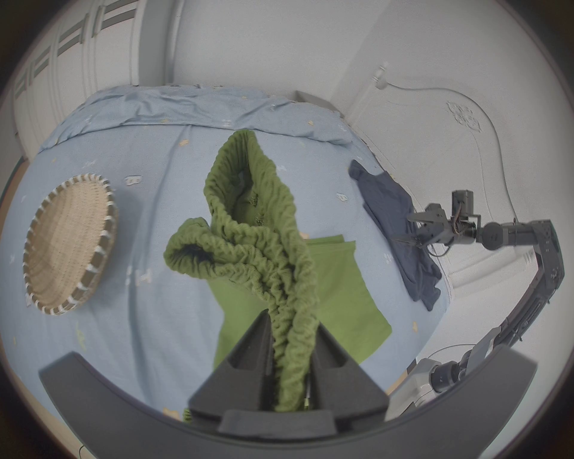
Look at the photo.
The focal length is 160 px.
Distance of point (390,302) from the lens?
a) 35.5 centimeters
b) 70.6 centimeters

a) 35.5 centimeters

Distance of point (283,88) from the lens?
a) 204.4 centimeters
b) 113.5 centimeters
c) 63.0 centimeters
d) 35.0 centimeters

b) 113.5 centimeters

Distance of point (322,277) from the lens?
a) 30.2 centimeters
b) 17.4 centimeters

a) 30.2 centimeters

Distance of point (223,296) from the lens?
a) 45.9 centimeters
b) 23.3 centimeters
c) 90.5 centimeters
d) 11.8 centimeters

b) 23.3 centimeters

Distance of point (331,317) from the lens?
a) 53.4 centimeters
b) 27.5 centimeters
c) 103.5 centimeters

b) 27.5 centimeters

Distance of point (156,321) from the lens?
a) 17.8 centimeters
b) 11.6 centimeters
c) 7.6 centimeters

a) 17.8 centimeters

